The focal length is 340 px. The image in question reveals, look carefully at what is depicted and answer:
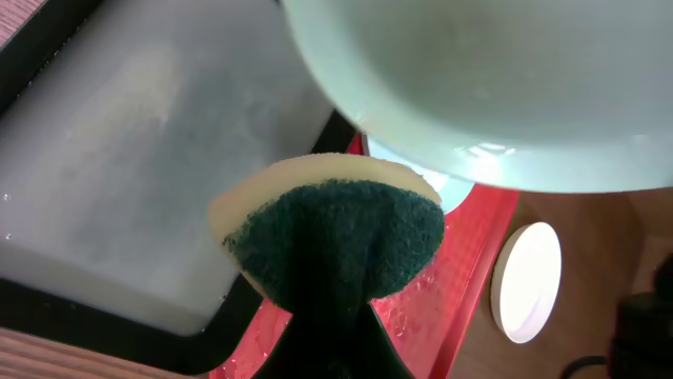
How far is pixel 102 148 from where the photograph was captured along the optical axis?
210 millimetres

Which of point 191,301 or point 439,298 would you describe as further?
point 439,298

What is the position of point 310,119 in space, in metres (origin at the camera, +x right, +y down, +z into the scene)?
(-0.023, -0.059, 0.290)

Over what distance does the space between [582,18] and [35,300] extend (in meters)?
0.289

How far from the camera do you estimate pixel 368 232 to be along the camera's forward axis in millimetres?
77

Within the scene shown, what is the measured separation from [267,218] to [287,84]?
223 mm

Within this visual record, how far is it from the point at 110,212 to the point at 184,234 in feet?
0.155

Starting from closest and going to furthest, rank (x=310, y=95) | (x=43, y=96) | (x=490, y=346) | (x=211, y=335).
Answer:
(x=43, y=96), (x=211, y=335), (x=310, y=95), (x=490, y=346)

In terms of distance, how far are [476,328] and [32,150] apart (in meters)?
0.508

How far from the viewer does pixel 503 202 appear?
47.5 centimetres

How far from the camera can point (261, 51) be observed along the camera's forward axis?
0.858 ft

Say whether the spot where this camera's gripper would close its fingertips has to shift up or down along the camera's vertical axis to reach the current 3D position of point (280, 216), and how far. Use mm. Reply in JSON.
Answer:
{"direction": "up", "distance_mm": 28}

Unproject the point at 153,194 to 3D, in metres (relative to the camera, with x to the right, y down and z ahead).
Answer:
(-0.124, 0.003, 0.228)

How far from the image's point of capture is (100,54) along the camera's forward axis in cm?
20.5

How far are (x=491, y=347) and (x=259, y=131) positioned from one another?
0.461 metres

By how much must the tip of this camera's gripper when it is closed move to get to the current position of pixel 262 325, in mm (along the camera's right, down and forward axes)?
(-61, 79, 187)

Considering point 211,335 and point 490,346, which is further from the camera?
point 490,346

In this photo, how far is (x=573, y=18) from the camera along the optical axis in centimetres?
11.5

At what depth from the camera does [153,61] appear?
0.221m

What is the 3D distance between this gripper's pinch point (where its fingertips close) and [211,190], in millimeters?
182

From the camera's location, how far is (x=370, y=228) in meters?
0.078

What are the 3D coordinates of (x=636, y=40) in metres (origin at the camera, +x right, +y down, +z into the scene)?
(0.102, -0.051, 0.115)

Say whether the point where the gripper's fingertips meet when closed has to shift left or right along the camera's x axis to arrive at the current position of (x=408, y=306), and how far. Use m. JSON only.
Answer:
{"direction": "right", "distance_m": 0.080}

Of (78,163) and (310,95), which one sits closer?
(78,163)

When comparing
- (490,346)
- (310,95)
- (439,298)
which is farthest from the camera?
(490,346)

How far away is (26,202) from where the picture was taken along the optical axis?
0.629 ft

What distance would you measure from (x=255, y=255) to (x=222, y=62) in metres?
0.211
